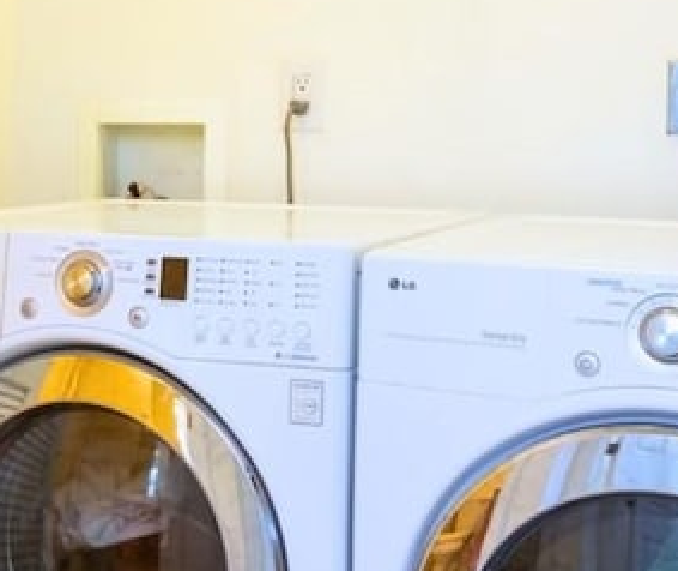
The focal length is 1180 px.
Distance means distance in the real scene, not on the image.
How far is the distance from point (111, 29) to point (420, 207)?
27.7 inches

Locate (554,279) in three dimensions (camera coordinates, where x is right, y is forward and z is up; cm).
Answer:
(22, 119, 1)

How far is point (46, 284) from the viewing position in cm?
146

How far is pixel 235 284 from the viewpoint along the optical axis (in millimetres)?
1366

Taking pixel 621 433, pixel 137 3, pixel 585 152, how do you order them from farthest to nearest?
pixel 137 3
pixel 585 152
pixel 621 433

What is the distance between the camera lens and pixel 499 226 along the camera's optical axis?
164cm

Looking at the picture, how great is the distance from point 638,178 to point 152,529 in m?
0.91

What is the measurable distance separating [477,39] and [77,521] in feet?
3.22

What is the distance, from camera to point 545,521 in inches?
46.9

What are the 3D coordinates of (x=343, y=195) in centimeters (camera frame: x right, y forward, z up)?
(1, 202, 15)

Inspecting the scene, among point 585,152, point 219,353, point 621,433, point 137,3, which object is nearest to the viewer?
point 621,433

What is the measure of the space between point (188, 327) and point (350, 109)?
753 millimetres

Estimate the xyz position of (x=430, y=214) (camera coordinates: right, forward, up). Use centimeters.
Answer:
(14, 180, 11)

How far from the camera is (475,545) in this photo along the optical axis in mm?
1208

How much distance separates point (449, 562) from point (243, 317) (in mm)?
364

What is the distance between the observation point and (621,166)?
182cm

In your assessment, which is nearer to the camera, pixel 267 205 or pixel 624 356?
pixel 624 356

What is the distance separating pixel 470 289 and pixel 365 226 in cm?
40

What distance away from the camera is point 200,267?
1387mm

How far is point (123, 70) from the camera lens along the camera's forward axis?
2221 mm

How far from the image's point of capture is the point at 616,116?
1.83 m

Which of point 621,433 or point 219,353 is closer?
point 621,433

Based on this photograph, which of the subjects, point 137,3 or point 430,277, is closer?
point 430,277
